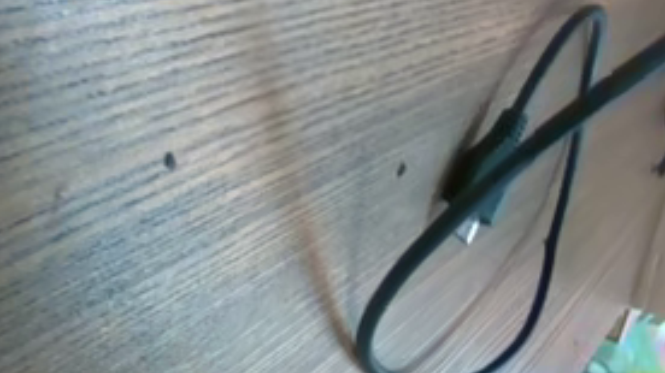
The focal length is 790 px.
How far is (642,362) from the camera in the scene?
2.391 metres

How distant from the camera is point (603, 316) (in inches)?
31.08

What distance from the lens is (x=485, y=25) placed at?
276mm

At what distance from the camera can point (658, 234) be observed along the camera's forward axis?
915 millimetres

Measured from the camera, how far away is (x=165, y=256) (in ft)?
0.521

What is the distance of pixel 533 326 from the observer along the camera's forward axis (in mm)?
486

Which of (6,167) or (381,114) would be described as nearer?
(6,167)

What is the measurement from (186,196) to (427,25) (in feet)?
0.348

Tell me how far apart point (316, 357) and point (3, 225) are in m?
0.136

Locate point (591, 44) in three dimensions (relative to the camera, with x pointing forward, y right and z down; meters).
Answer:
(0.399, 0.120, -0.065)

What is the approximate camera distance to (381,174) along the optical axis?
9.42 inches

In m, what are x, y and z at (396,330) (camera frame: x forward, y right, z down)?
(0.295, 0.023, 0.055)

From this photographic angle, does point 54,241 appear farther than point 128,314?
No

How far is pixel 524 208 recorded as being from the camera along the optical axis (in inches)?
15.65

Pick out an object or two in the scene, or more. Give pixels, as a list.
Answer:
- small plug [475,210]

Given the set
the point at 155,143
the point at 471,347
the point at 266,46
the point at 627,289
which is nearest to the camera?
the point at 155,143

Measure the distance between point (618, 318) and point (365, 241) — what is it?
0.756 meters

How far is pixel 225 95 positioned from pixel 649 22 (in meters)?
0.411
